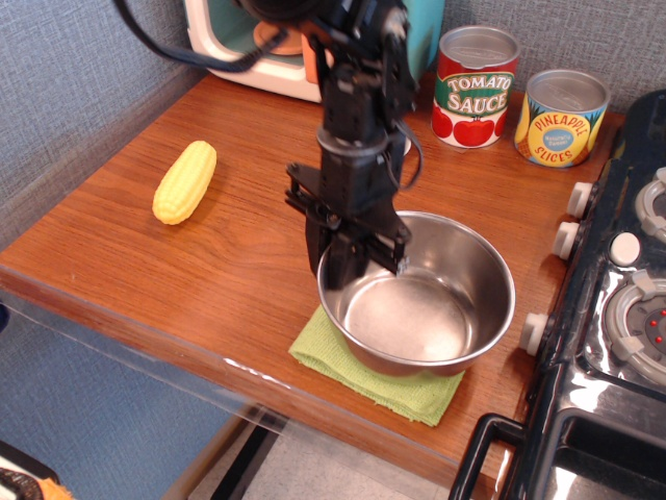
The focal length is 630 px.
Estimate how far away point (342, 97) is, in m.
0.334
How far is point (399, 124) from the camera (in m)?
0.372
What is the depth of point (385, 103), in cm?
32.8
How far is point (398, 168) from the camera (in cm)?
38.2
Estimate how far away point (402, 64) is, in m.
0.327
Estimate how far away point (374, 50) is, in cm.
30.1
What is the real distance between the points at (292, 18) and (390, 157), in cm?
14.2
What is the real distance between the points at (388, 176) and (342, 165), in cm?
3.6
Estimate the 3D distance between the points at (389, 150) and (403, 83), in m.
0.043
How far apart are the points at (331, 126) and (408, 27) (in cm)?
6.6
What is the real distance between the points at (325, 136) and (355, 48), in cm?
7.0
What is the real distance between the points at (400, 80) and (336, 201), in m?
0.080
